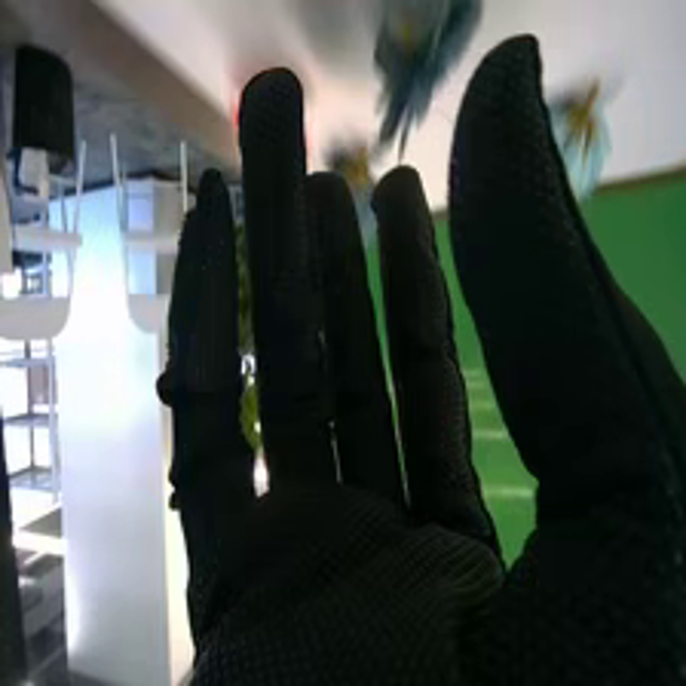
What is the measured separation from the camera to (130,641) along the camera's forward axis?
267.4cm

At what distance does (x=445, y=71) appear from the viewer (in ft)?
0.42

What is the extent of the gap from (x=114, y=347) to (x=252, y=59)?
304.1 cm

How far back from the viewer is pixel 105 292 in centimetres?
264.5

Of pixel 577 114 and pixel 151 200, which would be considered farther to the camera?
pixel 151 200

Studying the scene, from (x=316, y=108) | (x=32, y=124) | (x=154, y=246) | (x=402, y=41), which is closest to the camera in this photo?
(x=402, y=41)

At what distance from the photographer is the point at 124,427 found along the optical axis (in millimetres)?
2645

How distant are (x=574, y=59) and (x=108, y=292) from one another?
3.15 meters

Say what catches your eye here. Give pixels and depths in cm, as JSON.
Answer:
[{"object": "bluish flower", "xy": [421, 53], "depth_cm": 12.7}]

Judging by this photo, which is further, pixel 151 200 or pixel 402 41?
pixel 151 200

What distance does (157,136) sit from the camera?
85.13 inches

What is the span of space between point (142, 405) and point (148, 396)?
0.218 feet

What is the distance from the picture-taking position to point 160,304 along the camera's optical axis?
2.56 meters

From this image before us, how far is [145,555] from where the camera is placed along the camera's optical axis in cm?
264.2

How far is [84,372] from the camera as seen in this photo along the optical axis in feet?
8.82

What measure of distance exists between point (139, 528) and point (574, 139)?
3.12 m

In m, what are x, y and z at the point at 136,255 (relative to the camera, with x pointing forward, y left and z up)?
(2.607, 1.592, 0.362)

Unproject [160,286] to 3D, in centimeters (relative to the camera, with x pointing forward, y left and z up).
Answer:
(262.9, 141.5, 23.3)
